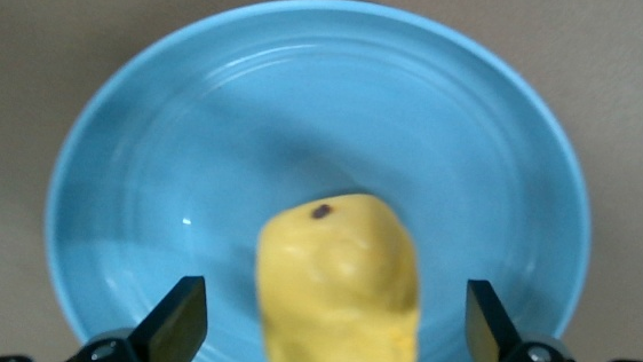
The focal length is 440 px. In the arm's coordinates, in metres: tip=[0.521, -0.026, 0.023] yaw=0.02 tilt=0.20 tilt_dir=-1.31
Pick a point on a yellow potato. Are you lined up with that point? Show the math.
Yellow potato: at (339, 292)
Going straight down, the gripper lands at: (339, 289)
Error right in the image ≈ 0.000 m
Error up in the image ≈ 0.013 m
Image right, in the arm's axes = (cos(yaw), sin(yaw)) = (cos(0.02), sin(0.02)) = (1.000, 0.020)
Image up, in the arm's axes = (-sin(yaw), cos(yaw)) = (-0.020, 1.000)
Move = error right × image right + error up × image up = 0.000 × (1.000, 0.020) + 0.013 × (-0.020, 1.000) = (0.000, 0.013) m
New position = tip + move = (0.521, -0.026) + (0.000, 0.013) = (0.521, -0.013) m
Length of the move = √(0.000² + 0.013²) = 0.013 m
Lined up (within 0.02 m)? 0.013 < 0.02, so yes
